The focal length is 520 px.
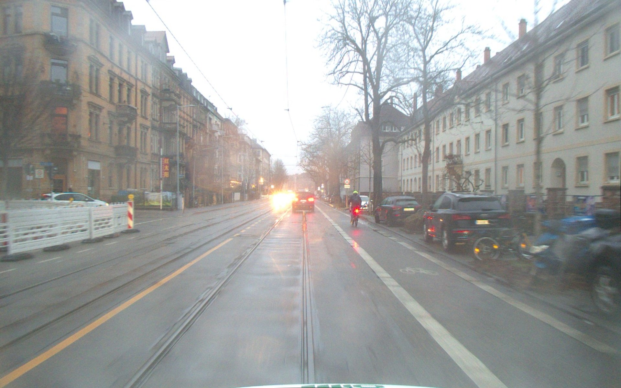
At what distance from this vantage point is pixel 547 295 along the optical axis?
909cm

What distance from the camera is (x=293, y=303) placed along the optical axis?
749 cm

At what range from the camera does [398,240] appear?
61.3 ft

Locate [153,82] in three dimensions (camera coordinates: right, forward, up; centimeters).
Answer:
(-1820, 5869, 1161)

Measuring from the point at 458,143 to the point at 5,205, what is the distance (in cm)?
4389

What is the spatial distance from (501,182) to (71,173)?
32511 mm

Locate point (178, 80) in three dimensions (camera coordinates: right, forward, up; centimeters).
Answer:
(-1813, 6889, 1384)

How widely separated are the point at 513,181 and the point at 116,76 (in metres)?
34.6

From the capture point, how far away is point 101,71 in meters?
43.3

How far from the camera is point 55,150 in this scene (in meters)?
37.6

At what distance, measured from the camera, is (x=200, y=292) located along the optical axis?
27.3 feet

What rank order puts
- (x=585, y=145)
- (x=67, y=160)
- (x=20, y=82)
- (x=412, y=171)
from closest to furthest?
1. (x=20, y=82)
2. (x=585, y=145)
3. (x=67, y=160)
4. (x=412, y=171)

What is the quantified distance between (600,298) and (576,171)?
78.4ft

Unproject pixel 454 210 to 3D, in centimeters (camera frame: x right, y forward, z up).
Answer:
(394, 1474, -54)

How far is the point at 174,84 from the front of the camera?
223 ft

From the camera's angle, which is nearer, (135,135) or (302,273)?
(302,273)

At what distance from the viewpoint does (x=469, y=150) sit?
48.5 m

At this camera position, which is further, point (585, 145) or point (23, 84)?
point (585, 145)

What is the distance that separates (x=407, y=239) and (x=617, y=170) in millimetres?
12996

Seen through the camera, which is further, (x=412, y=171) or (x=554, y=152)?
(x=412, y=171)

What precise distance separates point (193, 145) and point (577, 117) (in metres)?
57.5

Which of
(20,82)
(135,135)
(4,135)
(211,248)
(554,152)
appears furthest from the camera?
(135,135)

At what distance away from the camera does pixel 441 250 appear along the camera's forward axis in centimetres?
1576
